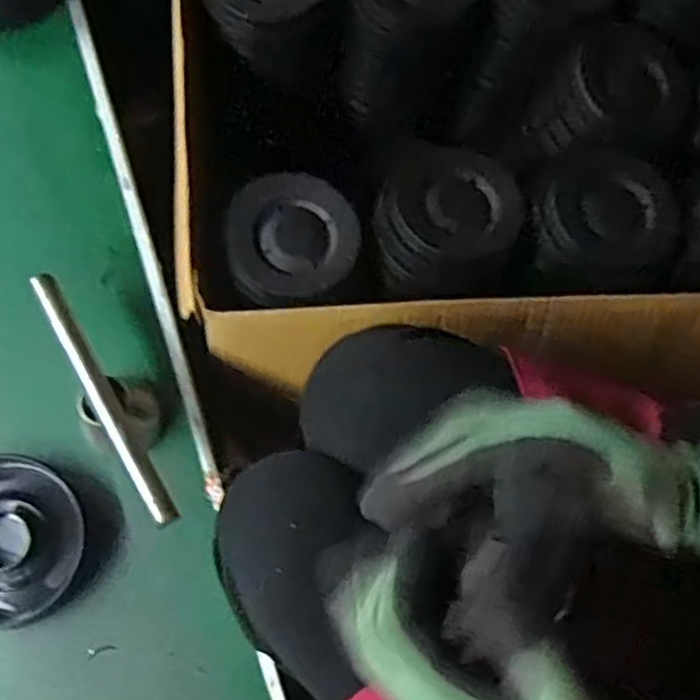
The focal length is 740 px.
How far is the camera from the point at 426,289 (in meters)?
0.644

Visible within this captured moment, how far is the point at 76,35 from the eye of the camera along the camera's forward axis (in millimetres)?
667

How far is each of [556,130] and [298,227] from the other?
0.246 metres

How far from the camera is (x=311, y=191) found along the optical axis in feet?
2.111

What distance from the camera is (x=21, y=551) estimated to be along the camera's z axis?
51.8 centimetres

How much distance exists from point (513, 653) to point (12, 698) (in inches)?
15.24

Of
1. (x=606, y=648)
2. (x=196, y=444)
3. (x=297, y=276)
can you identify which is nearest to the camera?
(x=606, y=648)

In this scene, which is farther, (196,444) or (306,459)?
(196,444)

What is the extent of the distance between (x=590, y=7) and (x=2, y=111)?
515 millimetres

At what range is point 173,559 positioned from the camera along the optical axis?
1.741ft

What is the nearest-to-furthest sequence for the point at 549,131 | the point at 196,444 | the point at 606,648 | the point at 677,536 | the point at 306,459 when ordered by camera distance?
1. the point at 677,536
2. the point at 606,648
3. the point at 306,459
4. the point at 196,444
5. the point at 549,131

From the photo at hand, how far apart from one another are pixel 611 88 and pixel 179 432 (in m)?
0.472

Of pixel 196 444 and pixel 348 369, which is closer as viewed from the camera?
pixel 348 369

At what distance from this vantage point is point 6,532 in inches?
20.44

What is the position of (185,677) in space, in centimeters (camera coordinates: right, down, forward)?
(-11.9, 23.7, 50.8)

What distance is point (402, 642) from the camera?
1.093 ft

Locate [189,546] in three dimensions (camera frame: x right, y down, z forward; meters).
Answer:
(-0.120, 0.146, 0.533)

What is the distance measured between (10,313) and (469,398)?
1.263 ft

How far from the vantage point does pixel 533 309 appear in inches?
23.71

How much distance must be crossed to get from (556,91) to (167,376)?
1.376 feet

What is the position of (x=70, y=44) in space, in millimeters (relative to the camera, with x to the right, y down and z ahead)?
(-242, -260, 663)

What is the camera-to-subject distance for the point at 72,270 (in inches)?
23.69

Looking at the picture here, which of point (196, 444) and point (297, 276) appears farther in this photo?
point (297, 276)
